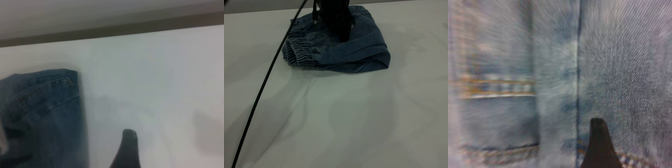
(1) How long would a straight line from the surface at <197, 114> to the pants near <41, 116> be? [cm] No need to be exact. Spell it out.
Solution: Thirty-one centimetres.
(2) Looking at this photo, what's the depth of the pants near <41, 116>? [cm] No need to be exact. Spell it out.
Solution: Forty-seven centimetres.
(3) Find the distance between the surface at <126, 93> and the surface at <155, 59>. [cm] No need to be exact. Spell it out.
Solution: Nine centimetres.
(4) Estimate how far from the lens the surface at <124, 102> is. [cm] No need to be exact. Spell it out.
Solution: Forty-three centimetres.
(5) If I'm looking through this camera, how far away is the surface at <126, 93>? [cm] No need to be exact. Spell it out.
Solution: Forty-four centimetres.
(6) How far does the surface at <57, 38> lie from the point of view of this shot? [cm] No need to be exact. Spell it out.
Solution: Sixty-two centimetres.
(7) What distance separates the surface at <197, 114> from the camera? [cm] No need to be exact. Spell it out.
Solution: Thirty-eight centimetres.
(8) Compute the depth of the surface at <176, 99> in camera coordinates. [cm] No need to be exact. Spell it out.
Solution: Forty centimetres.
